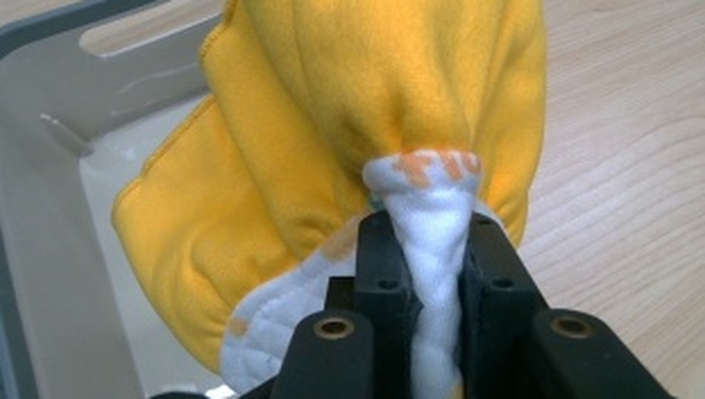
how far the cloth at 393,98 from the bin at 5,177
(Unit: cm) Leave out the unit. -> 23
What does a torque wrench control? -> How tightly a fastener is turned
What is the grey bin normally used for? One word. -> Storage
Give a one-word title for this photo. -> Grasp
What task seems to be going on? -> A gripper is holding a piece of fabric over the edge of a container.
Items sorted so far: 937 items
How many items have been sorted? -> 937 items
